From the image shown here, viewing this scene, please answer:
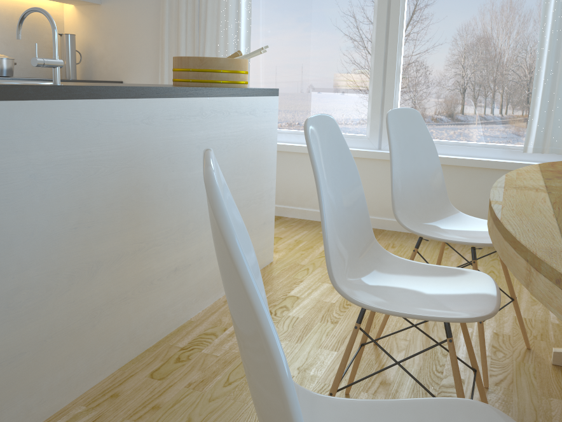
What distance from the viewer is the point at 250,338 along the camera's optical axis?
521 mm

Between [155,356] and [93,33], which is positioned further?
[93,33]

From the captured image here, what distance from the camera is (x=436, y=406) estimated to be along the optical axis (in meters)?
0.92

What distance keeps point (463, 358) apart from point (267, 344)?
1.81 metres

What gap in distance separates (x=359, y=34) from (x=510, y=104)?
1.11m

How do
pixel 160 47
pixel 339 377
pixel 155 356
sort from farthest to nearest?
pixel 160 47 > pixel 155 356 > pixel 339 377

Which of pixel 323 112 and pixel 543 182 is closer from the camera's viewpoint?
pixel 543 182

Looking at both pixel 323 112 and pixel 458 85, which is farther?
pixel 323 112

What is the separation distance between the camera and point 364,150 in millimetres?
3847

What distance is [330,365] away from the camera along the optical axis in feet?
6.63

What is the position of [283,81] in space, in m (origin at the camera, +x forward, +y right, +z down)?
(4.11, 0.02, -0.96)

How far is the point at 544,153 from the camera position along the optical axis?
133 inches

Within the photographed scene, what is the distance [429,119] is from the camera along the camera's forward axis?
3.77 meters

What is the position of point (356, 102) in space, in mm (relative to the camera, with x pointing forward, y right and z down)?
(3939, 532, -763)

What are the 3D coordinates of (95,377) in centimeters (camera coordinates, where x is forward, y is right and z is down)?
(184, -60, 53)

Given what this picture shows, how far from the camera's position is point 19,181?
1.45m

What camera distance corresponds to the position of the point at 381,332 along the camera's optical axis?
2174 mm

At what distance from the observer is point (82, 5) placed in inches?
179

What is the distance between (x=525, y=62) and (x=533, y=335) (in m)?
1.91

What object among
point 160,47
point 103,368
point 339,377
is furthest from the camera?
point 160,47

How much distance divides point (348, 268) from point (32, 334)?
0.88 m

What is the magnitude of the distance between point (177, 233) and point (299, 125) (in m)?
2.14

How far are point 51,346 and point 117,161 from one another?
1.93 ft
